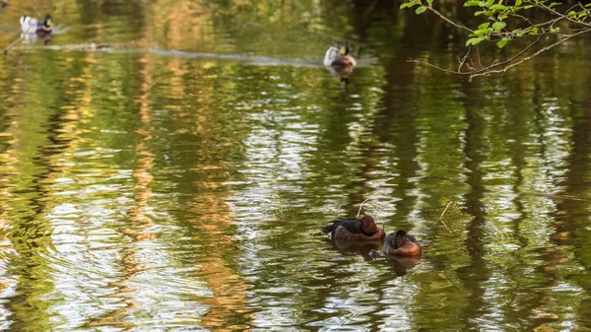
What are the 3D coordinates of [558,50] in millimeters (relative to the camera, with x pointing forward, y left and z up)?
(39000, -8240, 3617)

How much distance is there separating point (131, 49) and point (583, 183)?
21.0 metres

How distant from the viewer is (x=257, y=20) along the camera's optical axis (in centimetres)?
4756

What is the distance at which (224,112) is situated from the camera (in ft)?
87.7

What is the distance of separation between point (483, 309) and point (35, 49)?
27689 millimetres

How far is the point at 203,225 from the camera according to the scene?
54.0ft

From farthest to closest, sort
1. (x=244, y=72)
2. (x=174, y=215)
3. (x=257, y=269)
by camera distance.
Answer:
(x=244, y=72) > (x=174, y=215) > (x=257, y=269)

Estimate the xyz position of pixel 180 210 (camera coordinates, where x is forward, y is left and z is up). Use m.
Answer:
(17.36, 1.60, -0.62)

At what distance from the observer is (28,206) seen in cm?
1761

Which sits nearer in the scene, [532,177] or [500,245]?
[500,245]

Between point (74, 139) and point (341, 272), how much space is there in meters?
10.5

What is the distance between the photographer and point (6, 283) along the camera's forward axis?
13.7 m

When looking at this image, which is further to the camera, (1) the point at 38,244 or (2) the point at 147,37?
(2) the point at 147,37

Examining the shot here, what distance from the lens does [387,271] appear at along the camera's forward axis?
14.5 metres

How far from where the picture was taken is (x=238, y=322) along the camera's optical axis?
1231cm

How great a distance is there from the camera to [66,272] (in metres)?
14.2

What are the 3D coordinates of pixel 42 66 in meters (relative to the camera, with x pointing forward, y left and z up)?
(34.03, 6.92, 2.72)

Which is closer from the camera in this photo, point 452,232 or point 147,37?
point 452,232

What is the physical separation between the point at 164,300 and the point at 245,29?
1247 inches

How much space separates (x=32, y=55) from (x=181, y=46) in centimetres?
468

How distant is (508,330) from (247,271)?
11.1ft

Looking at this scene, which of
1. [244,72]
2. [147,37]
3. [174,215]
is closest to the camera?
[174,215]

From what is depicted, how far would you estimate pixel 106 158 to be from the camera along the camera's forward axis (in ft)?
70.8
